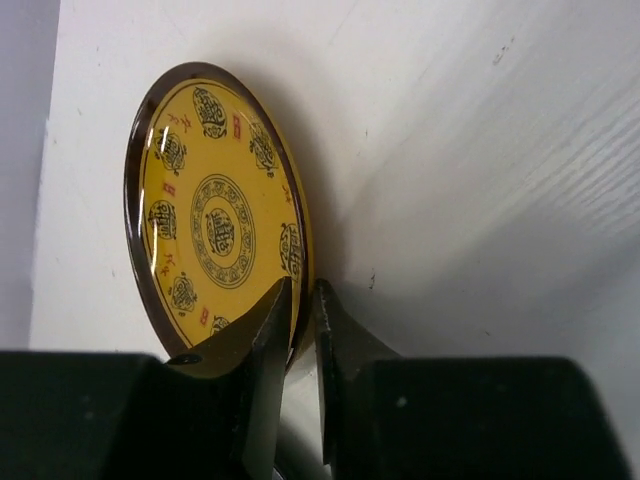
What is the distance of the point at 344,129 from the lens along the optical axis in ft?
0.442

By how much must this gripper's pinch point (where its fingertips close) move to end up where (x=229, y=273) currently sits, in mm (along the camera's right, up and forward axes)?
(-35, 4, 29)

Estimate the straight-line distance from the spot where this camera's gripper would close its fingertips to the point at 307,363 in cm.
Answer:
3.6

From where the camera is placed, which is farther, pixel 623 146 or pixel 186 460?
pixel 623 146

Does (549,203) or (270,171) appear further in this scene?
(270,171)

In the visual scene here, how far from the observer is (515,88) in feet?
0.317

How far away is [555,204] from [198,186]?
148 millimetres

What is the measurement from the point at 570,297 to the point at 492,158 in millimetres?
40

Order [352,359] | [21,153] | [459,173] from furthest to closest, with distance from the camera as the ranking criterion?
[21,153]
[459,173]
[352,359]

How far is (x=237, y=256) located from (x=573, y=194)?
0.417 ft

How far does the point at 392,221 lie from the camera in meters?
0.127

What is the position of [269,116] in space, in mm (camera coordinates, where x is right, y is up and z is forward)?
(-18, 45, 136)

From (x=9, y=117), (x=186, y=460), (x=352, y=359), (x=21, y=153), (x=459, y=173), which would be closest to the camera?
(x=186, y=460)

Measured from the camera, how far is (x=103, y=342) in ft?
1.158

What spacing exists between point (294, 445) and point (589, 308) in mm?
138

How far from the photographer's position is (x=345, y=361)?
0.075m

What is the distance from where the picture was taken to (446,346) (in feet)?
0.392

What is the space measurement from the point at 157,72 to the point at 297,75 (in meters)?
0.115

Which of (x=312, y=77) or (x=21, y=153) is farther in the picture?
(x=21, y=153)

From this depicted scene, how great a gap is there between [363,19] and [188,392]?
123mm

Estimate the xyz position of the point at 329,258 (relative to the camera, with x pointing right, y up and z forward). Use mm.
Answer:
(3, -5, 148)

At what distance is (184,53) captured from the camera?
19.6 cm

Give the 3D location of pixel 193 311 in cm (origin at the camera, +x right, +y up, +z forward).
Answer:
(-6.6, -3.4, 20.4)

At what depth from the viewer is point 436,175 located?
0.375ft

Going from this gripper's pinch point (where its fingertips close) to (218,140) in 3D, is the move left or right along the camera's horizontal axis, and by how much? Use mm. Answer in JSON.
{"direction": "left", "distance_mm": 37}

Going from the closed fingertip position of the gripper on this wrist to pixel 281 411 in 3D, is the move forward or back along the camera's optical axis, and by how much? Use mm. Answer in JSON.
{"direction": "forward", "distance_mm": 32}

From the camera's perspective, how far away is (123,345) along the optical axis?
1.039 ft
